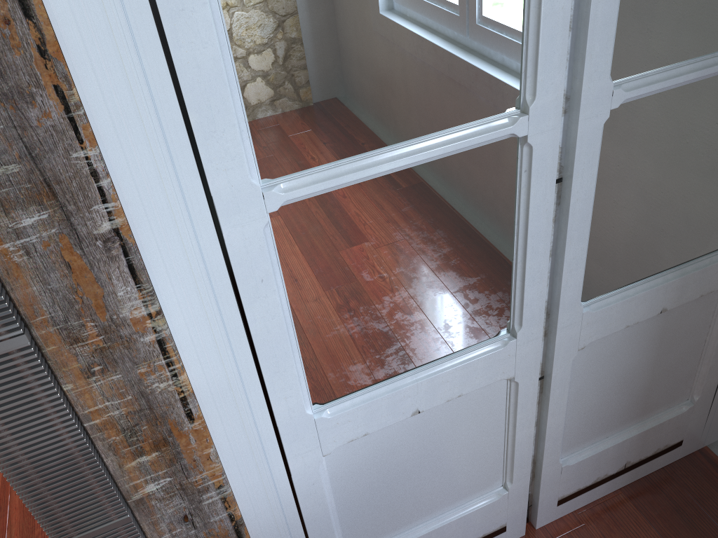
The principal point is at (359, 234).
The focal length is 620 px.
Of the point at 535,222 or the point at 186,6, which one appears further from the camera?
the point at 535,222

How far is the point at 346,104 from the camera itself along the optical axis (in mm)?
793

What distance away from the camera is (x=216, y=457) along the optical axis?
3.28 ft

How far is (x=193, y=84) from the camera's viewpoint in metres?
0.69

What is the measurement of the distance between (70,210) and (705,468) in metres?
1.73

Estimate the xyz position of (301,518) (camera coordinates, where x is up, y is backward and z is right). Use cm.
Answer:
(-54, -118, -11)

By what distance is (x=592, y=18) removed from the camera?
853mm

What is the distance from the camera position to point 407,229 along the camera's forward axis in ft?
3.07

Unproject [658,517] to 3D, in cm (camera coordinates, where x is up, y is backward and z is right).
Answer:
(-72, -159, 77)

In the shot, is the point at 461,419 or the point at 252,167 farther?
the point at 461,419

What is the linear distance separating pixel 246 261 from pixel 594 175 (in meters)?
0.58

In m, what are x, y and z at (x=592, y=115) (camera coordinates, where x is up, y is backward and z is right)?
(0.18, -0.94, 0.35)

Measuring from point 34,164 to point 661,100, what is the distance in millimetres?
913

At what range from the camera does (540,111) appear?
90 cm

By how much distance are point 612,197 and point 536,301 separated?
0.22 meters

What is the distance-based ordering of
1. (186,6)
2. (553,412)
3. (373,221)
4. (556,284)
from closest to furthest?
(186,6)
(373,221)
(556,284)
(553,412)

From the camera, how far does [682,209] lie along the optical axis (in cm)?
117

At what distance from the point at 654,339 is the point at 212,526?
1.00 metres

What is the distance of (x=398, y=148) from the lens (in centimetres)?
86

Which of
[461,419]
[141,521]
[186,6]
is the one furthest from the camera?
[461,419]

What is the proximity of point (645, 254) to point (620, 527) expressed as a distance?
31.8 inches

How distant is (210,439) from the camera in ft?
3.19

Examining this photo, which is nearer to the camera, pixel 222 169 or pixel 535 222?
pixel 222 169
